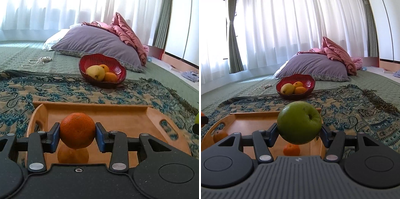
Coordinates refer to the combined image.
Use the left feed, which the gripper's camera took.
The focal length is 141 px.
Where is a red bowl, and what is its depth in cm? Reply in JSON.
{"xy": [103, 72], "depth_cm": 57.1}
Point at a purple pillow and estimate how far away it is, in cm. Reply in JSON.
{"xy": [98, 44], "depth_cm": 96.2}
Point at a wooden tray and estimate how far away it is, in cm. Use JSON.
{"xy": [126, 118], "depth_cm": 38.0}
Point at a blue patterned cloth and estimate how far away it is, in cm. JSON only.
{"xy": [4, 93], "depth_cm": 41.1}
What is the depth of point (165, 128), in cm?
33.7
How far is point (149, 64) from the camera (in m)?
1.192
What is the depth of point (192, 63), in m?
1.093
